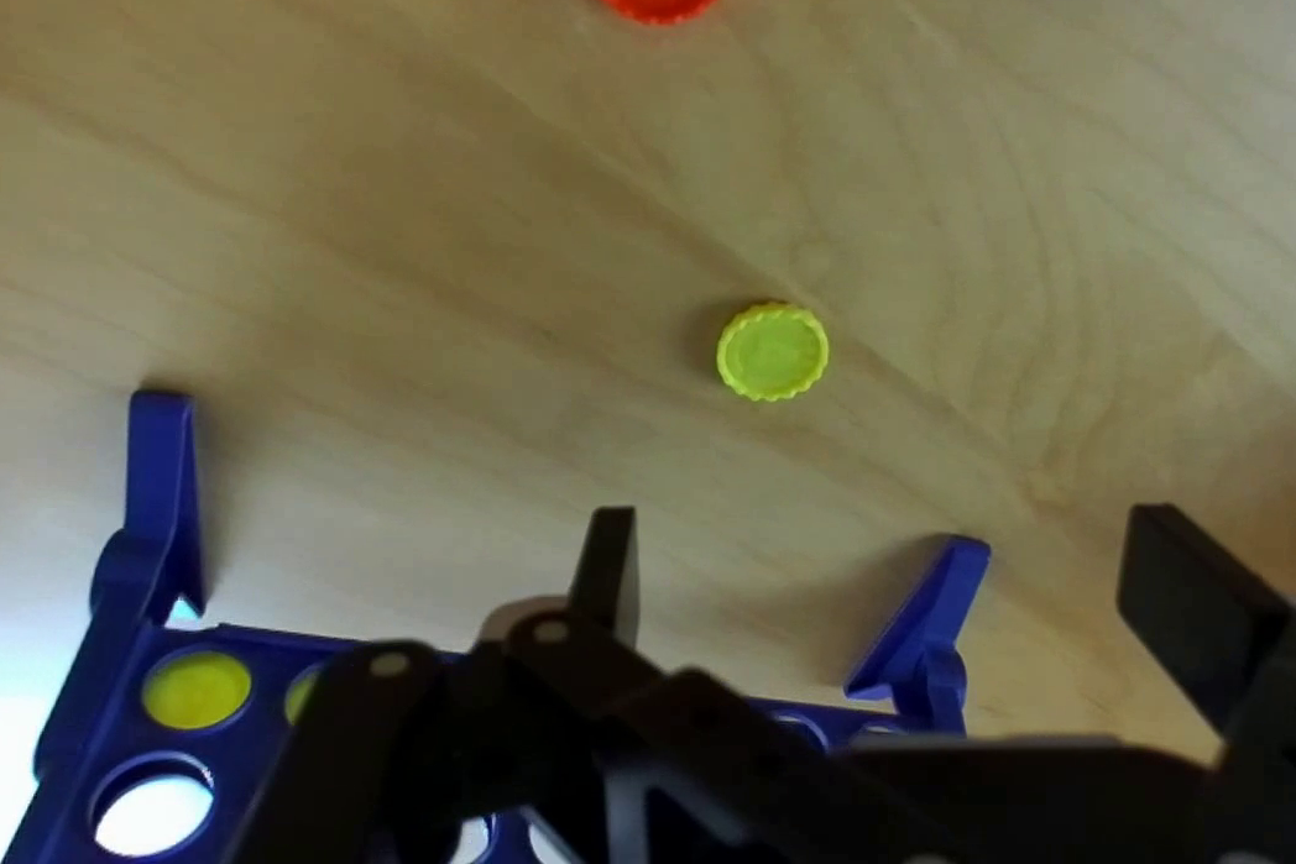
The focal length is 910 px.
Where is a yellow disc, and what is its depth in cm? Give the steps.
Location: (773, 351)
Edge pixels: (715, 352), (829, 352)
Apparent span = 829 - 715 = 114 px
Real span ≈ 3.3 cm
Depth = focal length × real span / apparent span = 910 × 3.3 / 114 = 26.3 cm
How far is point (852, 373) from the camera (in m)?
0.273
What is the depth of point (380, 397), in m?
0.267
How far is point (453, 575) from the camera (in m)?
0.324
